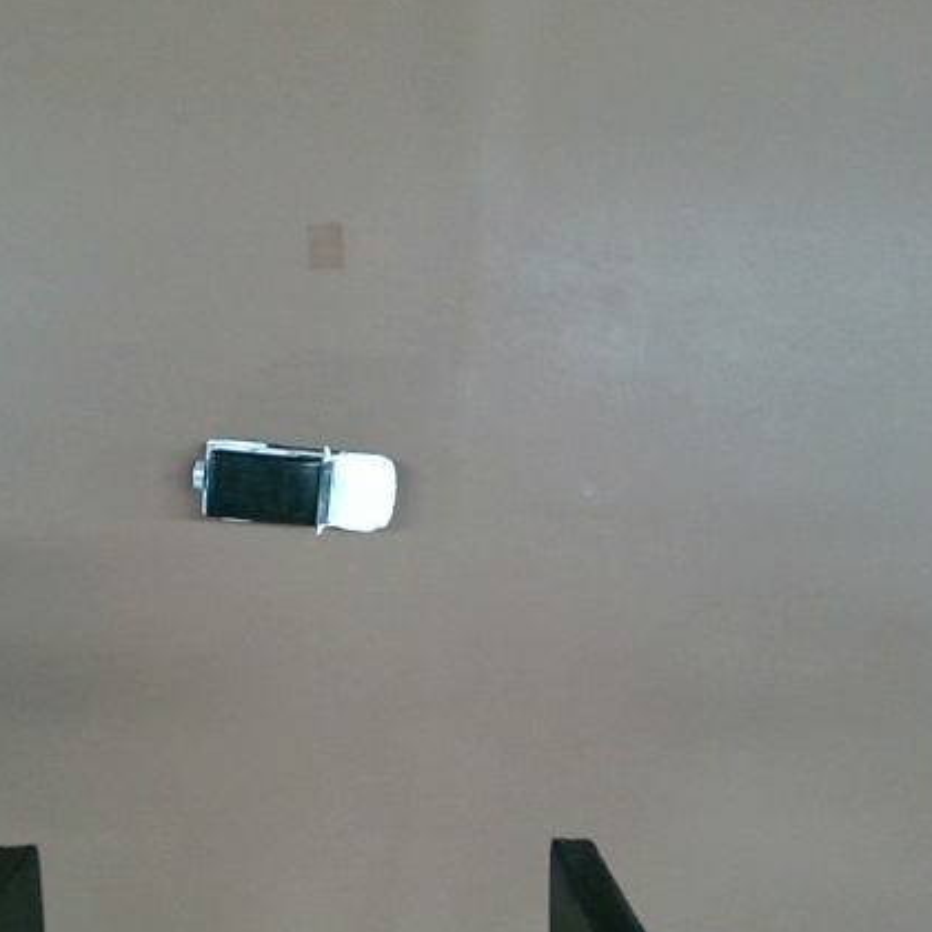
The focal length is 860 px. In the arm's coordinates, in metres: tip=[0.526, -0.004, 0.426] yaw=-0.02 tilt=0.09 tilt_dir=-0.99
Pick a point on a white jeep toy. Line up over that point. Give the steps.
White jeep toy: pixel (296, 489)
Going straight down, the gripper lands at: (307, 522)
Gap right in the picture ≈ -0.006 m
Gap up in the picture ≈ 0.028 m
Picture right, in the arm's axes = (cos(yaw), sin(yaw)) = (cos(-0.02), sin(-0.02)) = (1.000, -0.020)
Picture up, in the arm's axes = (-sin(yaw), cos(yaw)) = (0.020, 1.000)
Move = gap right × picture right + gap up × picture up = -0.006 × (1.000, -0.020) + 0.028 × (0.020, 1.000) = (-0.005, 0.028) m
Goal = tip + move = (0.526, -0.004) + (-0.005, 0.028) = (0.521, 0.024) m
Distance to move = √((-0.005)² + 0.028²) = 0.028 m
Lined up already (within 0.02 m)? 0.028 ≥ 0.02, so no
